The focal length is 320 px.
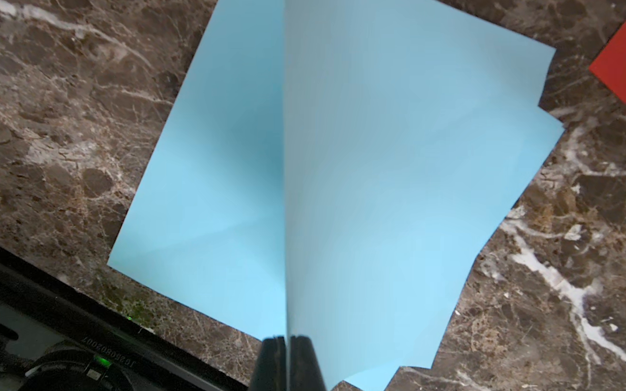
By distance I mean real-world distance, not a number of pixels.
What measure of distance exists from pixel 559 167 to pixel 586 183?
1.9cm

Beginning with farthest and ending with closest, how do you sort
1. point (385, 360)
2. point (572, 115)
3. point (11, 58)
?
point (385, 360) → point (572, 115) → point (11, 58)

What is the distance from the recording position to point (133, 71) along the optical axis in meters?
0.153

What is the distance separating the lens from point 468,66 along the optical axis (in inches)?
6.77

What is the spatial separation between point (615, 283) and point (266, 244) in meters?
0.215

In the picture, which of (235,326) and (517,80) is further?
(235,326)

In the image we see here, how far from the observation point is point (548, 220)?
20.0 centimetres

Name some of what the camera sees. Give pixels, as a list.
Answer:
- top blue sheet (390, 142)

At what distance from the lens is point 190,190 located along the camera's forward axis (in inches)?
6.75

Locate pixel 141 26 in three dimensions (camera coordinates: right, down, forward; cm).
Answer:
(-8.7, -7.9, 14.8)

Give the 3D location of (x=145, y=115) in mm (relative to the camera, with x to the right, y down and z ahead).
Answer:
(-89, -40, 159)

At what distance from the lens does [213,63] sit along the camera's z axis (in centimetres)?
15.5

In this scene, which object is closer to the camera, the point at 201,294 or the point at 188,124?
the point at 188,124

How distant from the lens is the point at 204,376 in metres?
0.203

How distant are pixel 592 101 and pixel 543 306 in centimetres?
11.6

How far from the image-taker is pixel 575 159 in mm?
192

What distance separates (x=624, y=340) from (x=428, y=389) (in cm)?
12.8

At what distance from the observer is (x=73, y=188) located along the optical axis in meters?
0.165
